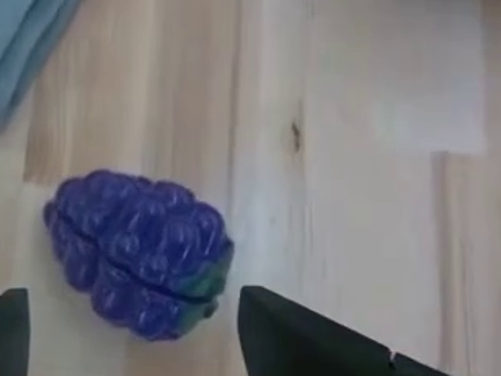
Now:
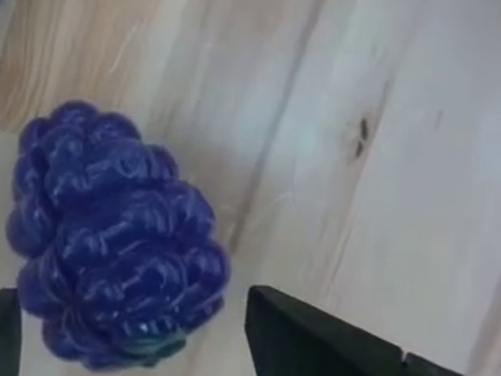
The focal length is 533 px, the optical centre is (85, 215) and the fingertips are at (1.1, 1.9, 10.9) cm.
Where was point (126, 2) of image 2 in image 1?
[108, 82]
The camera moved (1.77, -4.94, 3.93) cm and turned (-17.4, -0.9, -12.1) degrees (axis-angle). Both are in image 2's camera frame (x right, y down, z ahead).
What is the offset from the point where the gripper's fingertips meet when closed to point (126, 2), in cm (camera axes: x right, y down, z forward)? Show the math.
In image 1: (108, 82)
Lens distortion: small
Corrected for the turn = (108, 82) rotated by (17.4, 0.9, 12.1) degrees = (170, -99)
Parallax in y = -99 - 2 = -101 px
Pixels from centre = -99 - 215 = -314 px
Depth = (focal length · move down - pixels from centre · move ahead) / parallax = (533 · (-4.94) - (-314) · 3.93) / (-101) = (-2633.02 - (-1234.02)) / (-101) = -1399 / (-101) = 13.9 cm
Right of the camera = (x - centre x) · depth / focal length = (126 - 85) · 13.9 / 533 = 1.1 cm
Down from the camera = (y - centre y) · depth / focal length = (2 - 215) · 13.9 / 533 = -5.6 cm
Offset = (right, down, depth) - fingertips = (1.1, -5.6, 13.9) - (1.1, 1.9, 10.9) = (0.0, -7.5, 3.0) cm
Would the fingertips close on that exact spot? no
